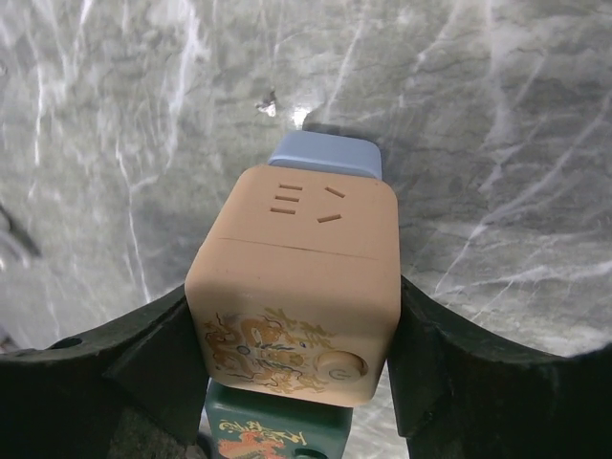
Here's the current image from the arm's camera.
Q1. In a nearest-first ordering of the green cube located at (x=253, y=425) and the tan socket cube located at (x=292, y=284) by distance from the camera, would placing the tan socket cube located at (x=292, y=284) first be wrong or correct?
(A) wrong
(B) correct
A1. B

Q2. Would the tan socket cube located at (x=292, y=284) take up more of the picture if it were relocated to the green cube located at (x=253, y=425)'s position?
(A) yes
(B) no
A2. B

